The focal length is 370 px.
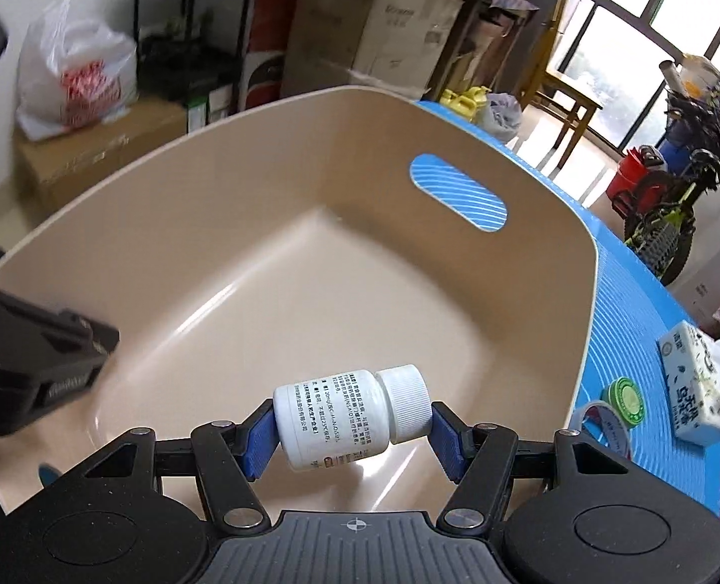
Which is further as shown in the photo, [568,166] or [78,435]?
[568,166]

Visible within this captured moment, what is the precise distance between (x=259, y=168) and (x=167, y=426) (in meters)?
0.162

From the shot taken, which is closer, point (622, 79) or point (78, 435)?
point (78, 435)

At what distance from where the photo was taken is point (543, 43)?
4.607ft

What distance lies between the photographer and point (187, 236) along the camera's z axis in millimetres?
194

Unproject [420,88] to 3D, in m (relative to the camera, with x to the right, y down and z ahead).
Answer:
(0.189, -0.645, 1.050)

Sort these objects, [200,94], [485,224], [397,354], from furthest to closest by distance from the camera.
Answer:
[200,94], [485,224], [397,354]

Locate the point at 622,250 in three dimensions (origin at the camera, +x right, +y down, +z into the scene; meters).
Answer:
(0.385, -0.069, 0.454)

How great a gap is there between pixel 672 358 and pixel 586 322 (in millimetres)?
310

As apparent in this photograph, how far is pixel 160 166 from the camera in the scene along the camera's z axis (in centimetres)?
15.0

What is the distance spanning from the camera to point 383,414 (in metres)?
0.124

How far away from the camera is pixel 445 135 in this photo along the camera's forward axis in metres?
0.244

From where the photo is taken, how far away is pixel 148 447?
0.243 ft

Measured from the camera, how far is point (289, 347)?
23.9 centimetres

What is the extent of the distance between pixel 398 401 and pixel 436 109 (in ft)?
1.768

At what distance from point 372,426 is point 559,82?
6.325 ft

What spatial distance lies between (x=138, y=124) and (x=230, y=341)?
78.9 centimetres

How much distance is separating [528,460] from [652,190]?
1.666 meters

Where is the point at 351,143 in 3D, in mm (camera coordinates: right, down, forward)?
(-6, -113, 268)

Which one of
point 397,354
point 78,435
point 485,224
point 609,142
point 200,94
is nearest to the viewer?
point 78,435

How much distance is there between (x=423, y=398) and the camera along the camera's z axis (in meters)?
0.129

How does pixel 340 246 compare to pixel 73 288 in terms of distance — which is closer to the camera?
pixel 73 288

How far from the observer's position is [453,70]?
1.219 meters
